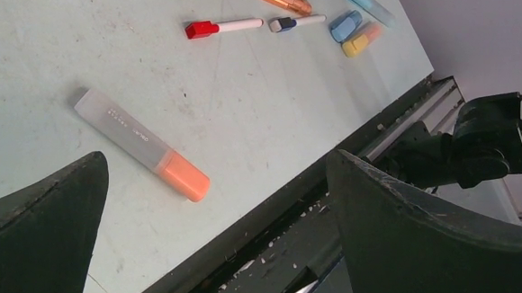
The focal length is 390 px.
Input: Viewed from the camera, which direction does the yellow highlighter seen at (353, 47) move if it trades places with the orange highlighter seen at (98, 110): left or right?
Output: left
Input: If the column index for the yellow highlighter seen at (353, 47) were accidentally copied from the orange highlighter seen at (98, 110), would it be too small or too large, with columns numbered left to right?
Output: too small
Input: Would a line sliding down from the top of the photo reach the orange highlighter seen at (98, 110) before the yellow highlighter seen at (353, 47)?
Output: no
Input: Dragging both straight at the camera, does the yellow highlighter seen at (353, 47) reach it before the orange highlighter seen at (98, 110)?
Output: no
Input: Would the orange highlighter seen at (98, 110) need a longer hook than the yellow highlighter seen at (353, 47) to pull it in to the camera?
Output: no
